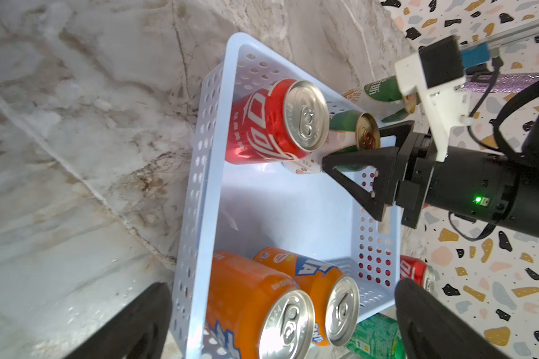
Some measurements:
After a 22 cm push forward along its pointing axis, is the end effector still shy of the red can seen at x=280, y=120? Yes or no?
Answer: no
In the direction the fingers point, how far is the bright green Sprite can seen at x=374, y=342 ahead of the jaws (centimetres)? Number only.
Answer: 11.9
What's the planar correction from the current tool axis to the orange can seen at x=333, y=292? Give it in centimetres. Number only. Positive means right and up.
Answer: 4.4, -9.4
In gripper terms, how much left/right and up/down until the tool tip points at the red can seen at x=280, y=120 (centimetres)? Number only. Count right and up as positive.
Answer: -0.1, 3.5
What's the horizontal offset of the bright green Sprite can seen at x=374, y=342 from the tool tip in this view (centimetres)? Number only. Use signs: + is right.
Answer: 13.0
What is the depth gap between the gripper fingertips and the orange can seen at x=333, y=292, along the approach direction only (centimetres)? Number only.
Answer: 6.7
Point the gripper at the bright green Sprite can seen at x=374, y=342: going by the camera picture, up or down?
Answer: down
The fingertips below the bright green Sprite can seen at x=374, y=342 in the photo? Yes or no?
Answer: no
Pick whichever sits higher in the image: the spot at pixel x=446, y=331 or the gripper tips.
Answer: the gripper tips
